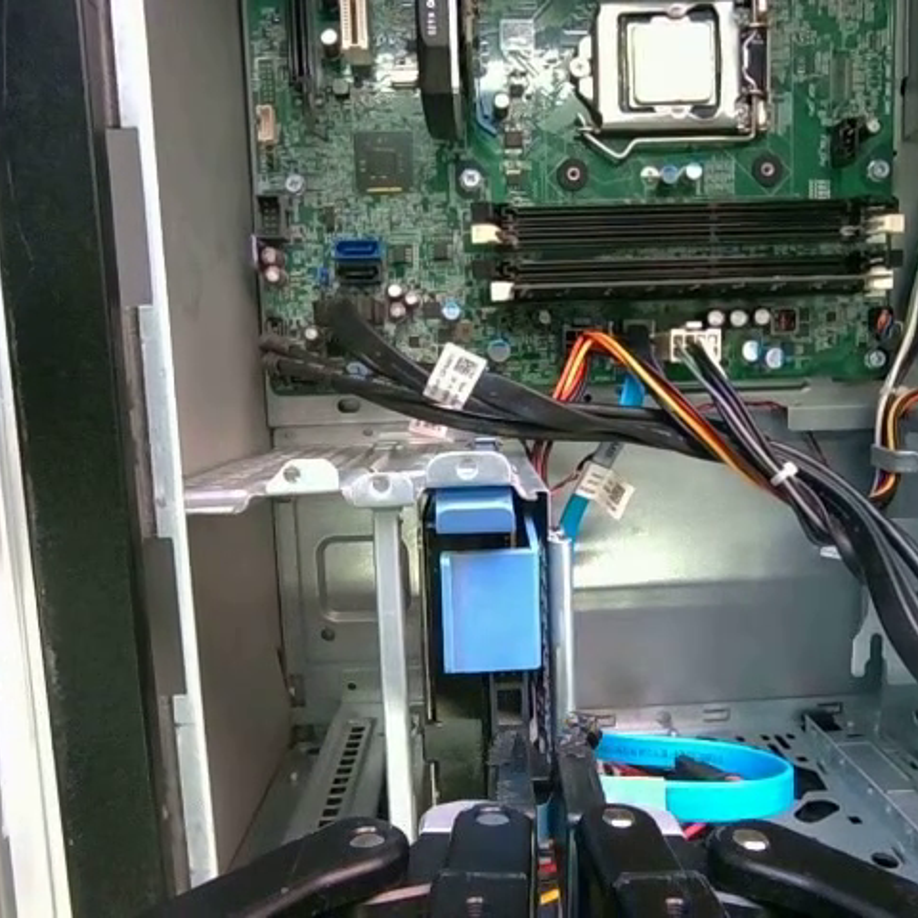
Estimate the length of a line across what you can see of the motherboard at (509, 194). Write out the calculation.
Real size: about 24.4 cm
Edges: (255, 194), (892, 194)
Size in pixels = 892 - 255 = 637 px
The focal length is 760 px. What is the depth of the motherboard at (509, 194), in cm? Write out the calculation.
Distance from the camera = focal length * real size / size in pixels = 760 * 24.4 / 637 = 29.1 cm
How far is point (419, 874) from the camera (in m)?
0.10
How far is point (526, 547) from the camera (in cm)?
16.4
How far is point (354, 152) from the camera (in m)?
0.28
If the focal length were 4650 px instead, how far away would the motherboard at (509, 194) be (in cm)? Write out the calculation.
Distance from the camera = focal length * real size / size in pixels = 4650 * 24.4 / 637 = 178.1 cm
